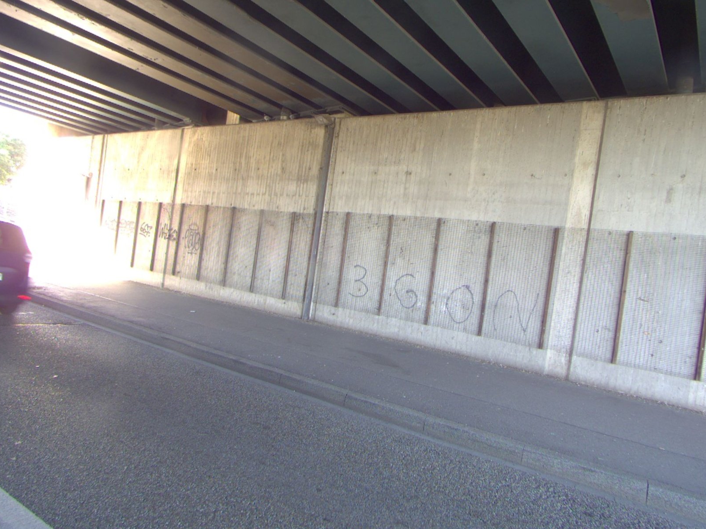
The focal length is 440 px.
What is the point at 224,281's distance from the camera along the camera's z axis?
11.5 meters

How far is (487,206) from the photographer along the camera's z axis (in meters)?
7.93

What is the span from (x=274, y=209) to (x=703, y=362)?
8.77 metres

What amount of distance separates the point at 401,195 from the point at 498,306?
2874mm

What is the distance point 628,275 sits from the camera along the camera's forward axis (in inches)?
261

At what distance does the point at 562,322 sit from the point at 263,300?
22.0ft

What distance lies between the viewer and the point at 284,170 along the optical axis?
10651mm

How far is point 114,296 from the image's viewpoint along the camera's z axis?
10344mm

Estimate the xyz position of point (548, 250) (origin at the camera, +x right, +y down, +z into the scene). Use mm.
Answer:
(3321, -227, 7316)

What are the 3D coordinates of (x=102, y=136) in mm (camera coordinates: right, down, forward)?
(-8594, -4220, 15307)

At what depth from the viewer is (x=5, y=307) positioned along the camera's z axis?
262 inches

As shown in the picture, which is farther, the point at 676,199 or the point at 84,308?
the point at 84,308

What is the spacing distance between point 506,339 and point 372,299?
2.82 metres

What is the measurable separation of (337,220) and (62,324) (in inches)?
215

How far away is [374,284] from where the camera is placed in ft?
29.8

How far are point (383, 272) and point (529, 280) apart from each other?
2.87 meters

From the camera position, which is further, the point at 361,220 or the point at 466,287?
the point at 361,220

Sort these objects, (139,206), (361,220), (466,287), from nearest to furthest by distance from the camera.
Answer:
1. (466,287)
2. (361,220)
3. (139,206)

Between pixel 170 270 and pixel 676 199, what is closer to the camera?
pixel 676 199

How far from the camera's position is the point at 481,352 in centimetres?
776

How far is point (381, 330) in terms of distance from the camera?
8882 mm

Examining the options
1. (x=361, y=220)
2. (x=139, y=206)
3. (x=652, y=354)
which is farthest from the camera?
(x=139, y=206)

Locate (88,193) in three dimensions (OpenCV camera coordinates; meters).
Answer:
(-9.28, -2.39, 15.60)
